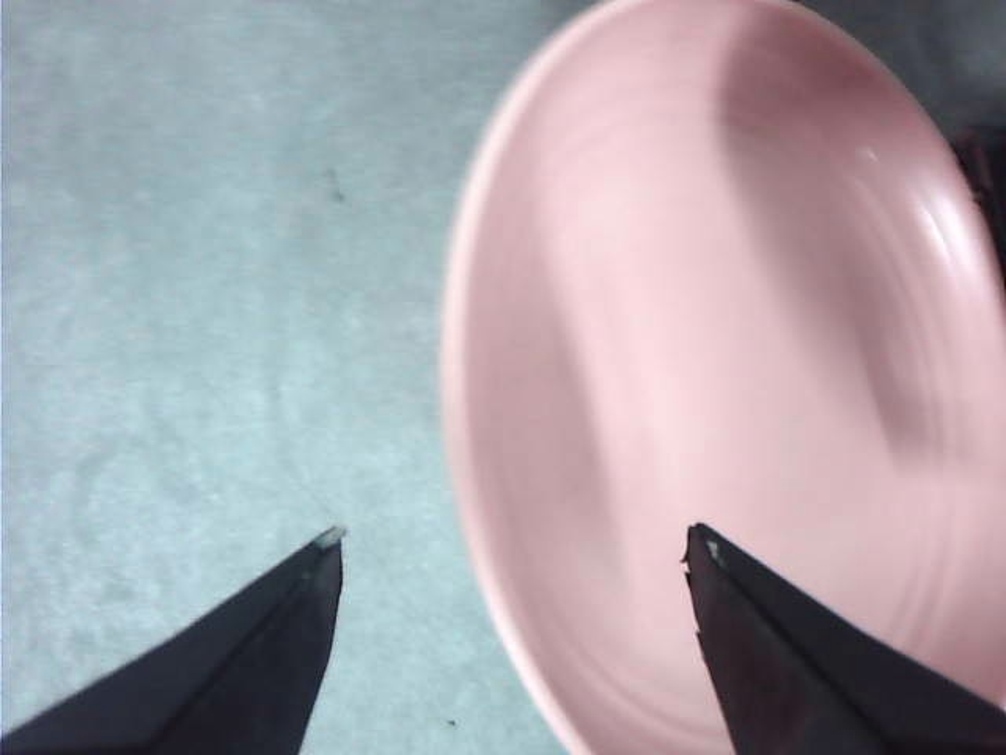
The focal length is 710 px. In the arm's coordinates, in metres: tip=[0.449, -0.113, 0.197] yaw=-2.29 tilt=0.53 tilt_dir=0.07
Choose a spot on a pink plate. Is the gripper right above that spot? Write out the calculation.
Pink plate: pixel (725, 294)
Going straight down, the gripper lands at: (657, 471)
Error right in the image ≈ 0.020 m
Error up in the image ≈ 0.057 m
Image right, in the arm's axes = (cos(yaw), sin(yaw)) = (cos(-2.29), sin(-2.29)) = (-0.659, -0.752)
Image up, in the arm's axes = (-sin(yaw), cos(yaw)) = (0.752, -0.659)
Move = error right · image right + error up · image up = 0.020 · (-0.659, -0.752) + 0.057 · (0.752, -0.659) = (0.030, -0.053) m
Target = tip + move = (0.449, -0.113) + (0.030, -0.053) = (0.479, -0.166) m
Length of the move = √(0.030² + (-0.053)²) = 0.061 m
Lined up (within 0.02 m)? 0.061 ≥ 0.02, so no
